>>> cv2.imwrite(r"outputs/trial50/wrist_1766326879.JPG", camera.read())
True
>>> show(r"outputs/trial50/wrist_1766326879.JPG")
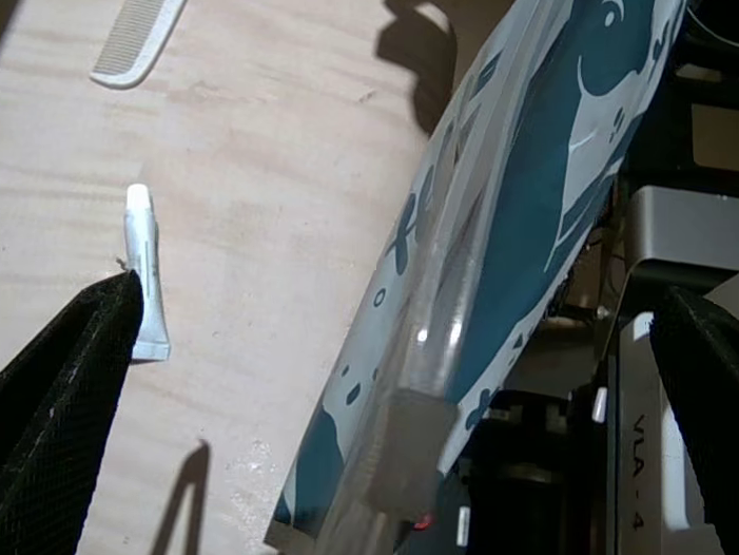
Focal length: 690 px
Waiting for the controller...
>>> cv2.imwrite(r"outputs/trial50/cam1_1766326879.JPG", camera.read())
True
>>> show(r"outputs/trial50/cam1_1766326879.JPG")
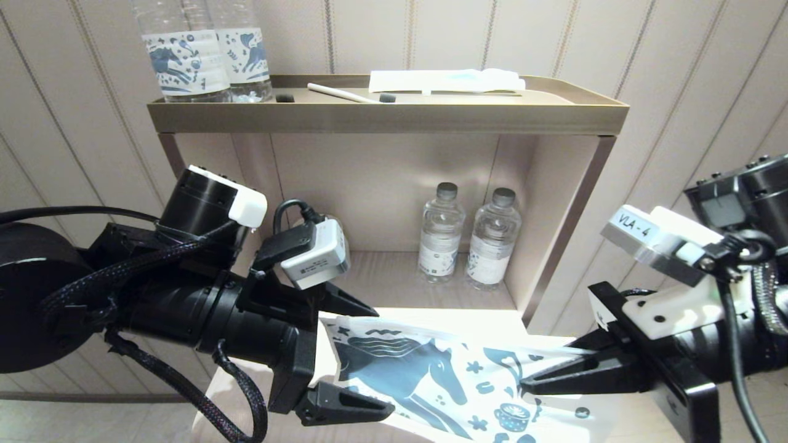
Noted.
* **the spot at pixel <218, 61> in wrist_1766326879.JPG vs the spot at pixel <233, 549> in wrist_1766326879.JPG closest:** The spot at pixel <233, 549> in wrist_1766326879.JPG
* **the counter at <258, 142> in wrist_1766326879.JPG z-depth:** 307 mm
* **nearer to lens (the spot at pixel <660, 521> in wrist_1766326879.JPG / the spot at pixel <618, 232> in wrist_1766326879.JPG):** The spot at pixel <660, 521> in wrist_1766326879.JPG
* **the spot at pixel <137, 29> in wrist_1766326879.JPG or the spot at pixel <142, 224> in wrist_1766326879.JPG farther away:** The spot at pixel <137, 29> in wrist_1766326879.JPG
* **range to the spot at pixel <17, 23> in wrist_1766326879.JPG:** 315 mm
